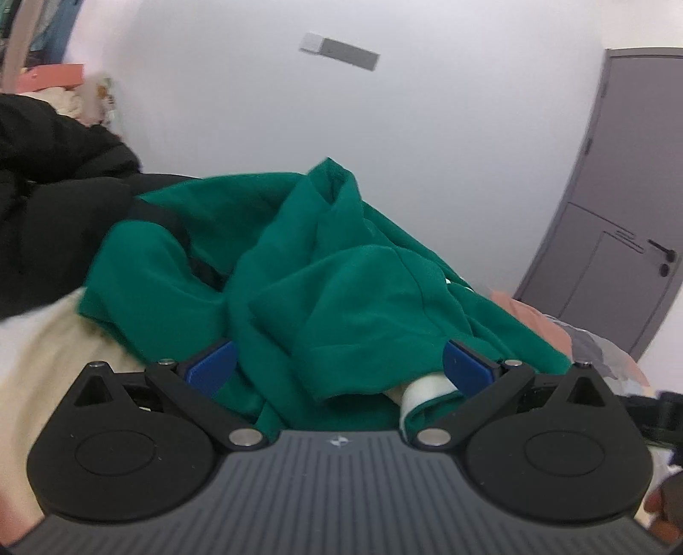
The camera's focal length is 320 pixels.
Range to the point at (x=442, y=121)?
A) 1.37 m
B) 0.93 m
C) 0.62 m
A
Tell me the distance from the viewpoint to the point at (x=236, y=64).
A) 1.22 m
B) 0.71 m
A
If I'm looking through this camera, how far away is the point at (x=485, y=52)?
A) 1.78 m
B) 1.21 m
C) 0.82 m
B
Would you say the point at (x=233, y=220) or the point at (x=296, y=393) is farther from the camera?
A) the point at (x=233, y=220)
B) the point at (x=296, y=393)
A
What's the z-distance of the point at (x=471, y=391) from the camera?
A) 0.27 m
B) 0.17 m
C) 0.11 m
C
